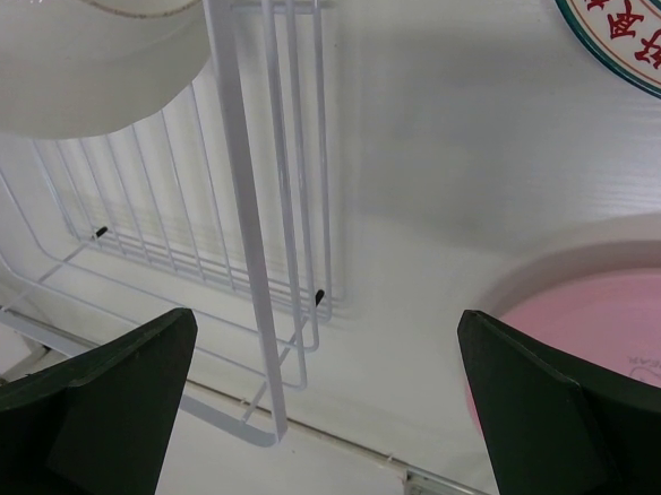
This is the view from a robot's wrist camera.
Can you tell me which is farther away, pixel (628, 248) or the teal-rimmed plate at (628, 35)? Answer in JSON. -> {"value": "pixel (628, 248)"}
What's farther from the viewpoint: pixel (257, 253) or the pink plate at (594, 340)? Answer in JSON. -> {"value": "pink plate at (594, 340)"}
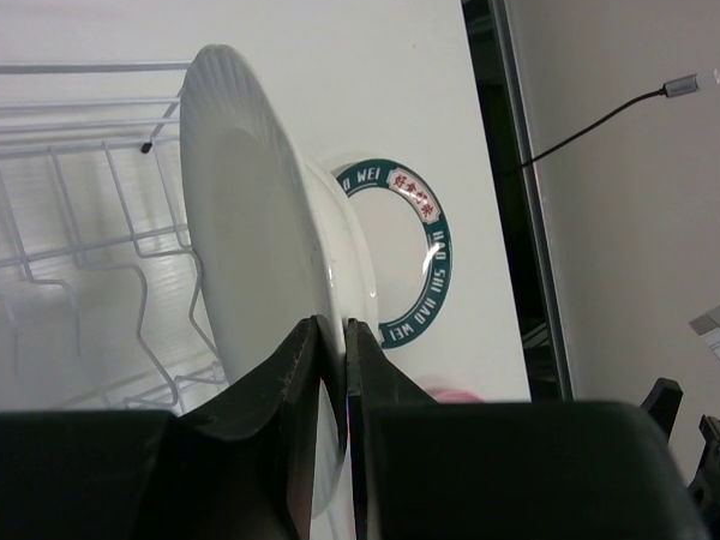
Can you tell me which is farther away, the teal-rimmed plate at (413, 251) or the plain white plate at (243, 222)? Answer in JSON. -> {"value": "teal-rimmed plate"}
What's farther from the viewpoint: pixel (36, 255) or pixel (257, 219)? Answer in JSON. -> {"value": "pixel (36, 255)"}
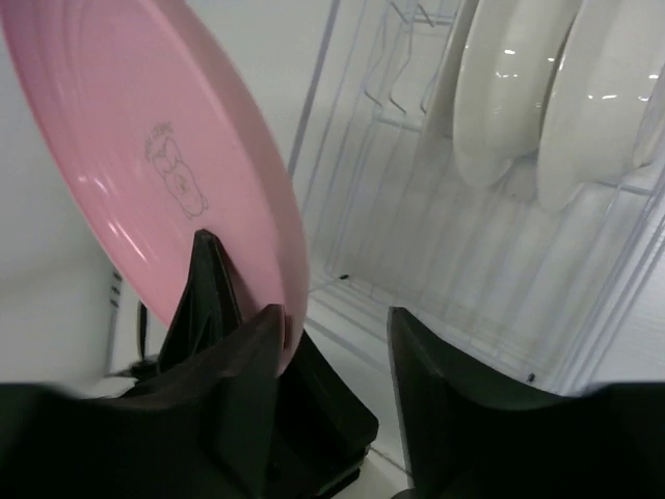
Can you tell me which is farther away, the pink plate at (145, 156) or the dish rack at (416, 239)? Answer in JSON. -> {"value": "dish rack"}
What's farther from the viewpoint: pixel (364, 414) or pixel (487, 107)? Answer in JSON. -> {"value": "pixel (487, 107)"}
